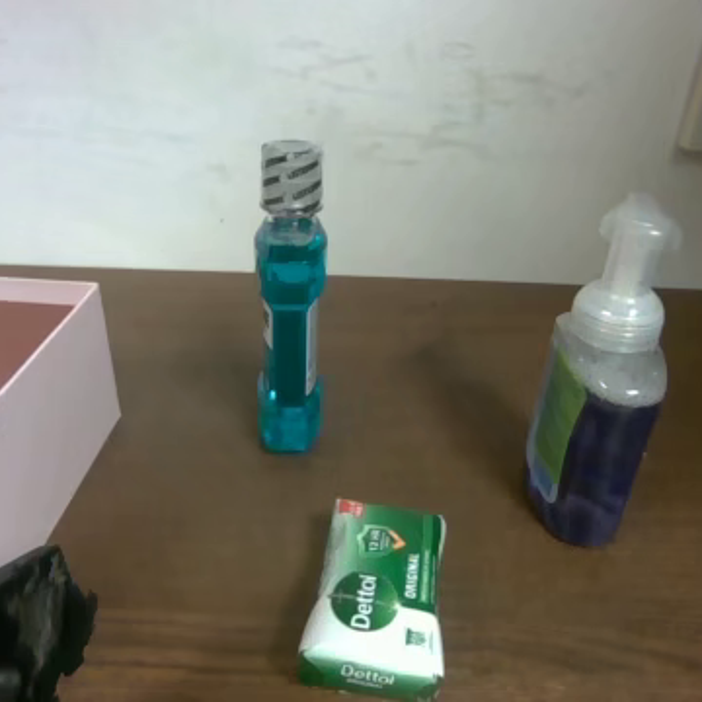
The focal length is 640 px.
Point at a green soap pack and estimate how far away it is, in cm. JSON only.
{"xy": [371, 644], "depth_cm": 24.2}
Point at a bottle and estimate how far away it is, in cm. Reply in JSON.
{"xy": [605, 379], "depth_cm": 29.5}
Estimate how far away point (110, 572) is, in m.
0.300
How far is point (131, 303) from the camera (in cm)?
55.2
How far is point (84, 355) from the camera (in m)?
0.348
